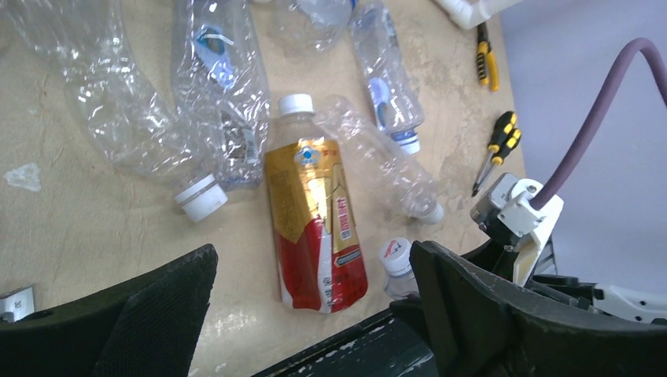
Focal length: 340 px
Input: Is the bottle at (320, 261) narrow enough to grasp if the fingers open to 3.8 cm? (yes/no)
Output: no
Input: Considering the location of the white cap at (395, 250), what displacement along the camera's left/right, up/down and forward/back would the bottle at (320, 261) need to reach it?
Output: right: 6.4 cm, up: 0.2 cm, forward: 3.4 cm
